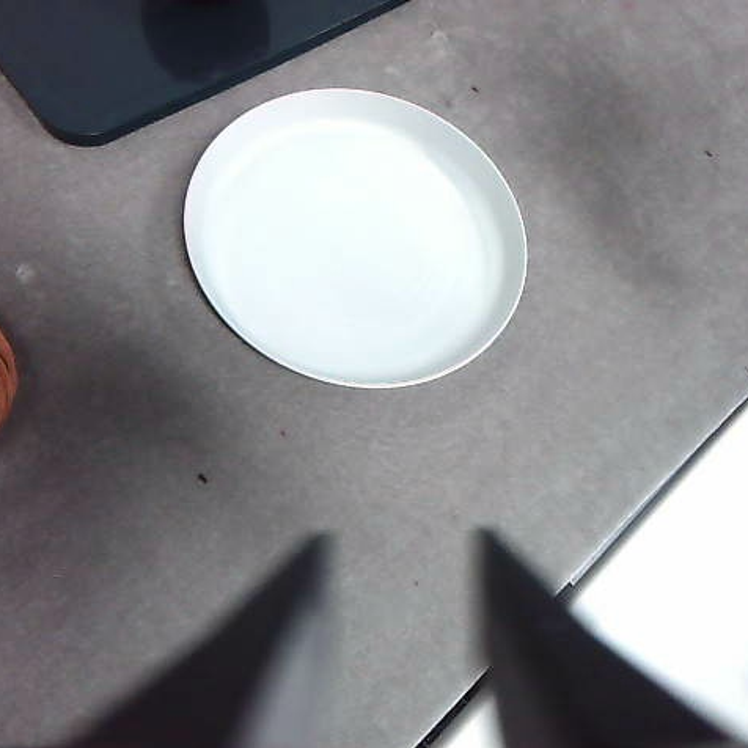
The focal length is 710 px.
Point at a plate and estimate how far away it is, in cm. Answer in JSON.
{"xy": [355, 234], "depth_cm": 40.2}
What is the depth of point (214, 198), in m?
0.385
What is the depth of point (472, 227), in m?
0.419
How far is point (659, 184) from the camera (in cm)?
47.0
